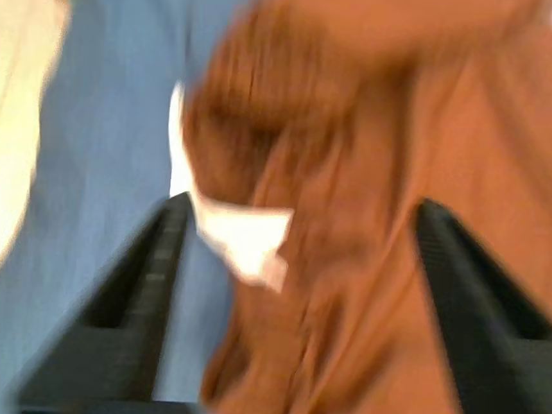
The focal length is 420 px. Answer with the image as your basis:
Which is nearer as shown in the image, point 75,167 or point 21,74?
point 75,167

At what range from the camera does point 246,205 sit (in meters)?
0.280

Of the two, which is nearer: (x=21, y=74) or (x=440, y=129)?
(x=440, y=129)

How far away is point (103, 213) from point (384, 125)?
20.3 centimetres

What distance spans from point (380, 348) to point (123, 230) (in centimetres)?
18.6

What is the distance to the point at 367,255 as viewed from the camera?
28.0 centimetres

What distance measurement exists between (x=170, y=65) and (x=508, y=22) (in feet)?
0.850

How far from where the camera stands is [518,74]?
0.326 m

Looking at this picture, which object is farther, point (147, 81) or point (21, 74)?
point (21, 74)

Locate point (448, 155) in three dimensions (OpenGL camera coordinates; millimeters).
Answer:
(126, 38, -309)

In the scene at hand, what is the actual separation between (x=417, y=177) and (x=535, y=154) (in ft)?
0.328

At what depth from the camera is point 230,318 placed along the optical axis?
273 mm

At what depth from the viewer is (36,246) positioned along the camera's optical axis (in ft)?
0.871

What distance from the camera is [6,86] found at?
0.930 meters

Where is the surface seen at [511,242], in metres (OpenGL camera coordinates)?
(0.174, -0.027, -0.309)

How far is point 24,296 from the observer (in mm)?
262

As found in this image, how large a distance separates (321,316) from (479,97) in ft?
0.673

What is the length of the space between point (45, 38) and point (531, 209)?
105.2 cm

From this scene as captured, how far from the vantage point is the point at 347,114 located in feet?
0.985

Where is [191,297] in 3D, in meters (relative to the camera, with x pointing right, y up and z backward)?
(-0.055, -0.059, -0.271)

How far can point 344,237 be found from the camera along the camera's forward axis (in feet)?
0.923
